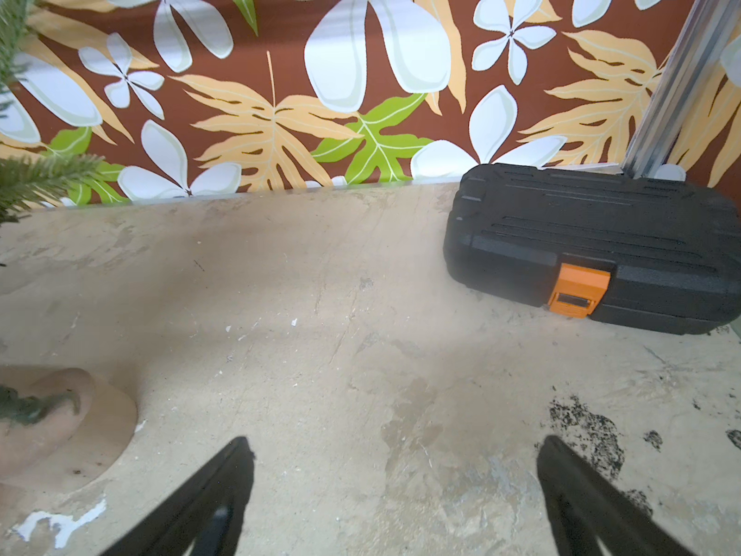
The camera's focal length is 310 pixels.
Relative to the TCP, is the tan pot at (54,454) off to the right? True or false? False.
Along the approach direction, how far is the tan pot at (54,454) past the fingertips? About 8.0 centimetres.
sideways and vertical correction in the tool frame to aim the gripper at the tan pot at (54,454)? Left 24.1 centimetres, down 11.4 centimetres.
